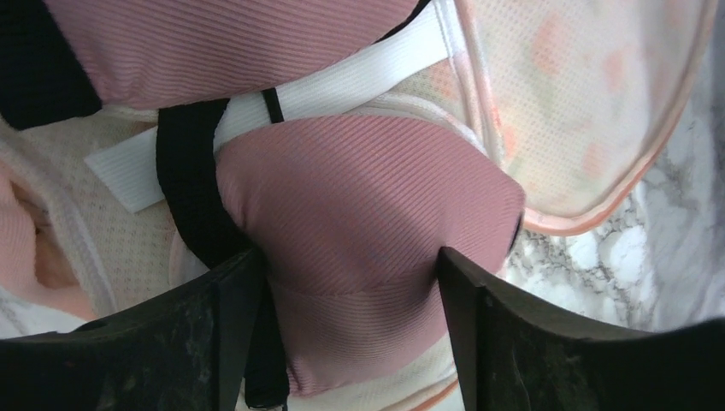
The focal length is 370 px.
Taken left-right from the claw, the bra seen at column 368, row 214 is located 0.8 centimetres to the right.
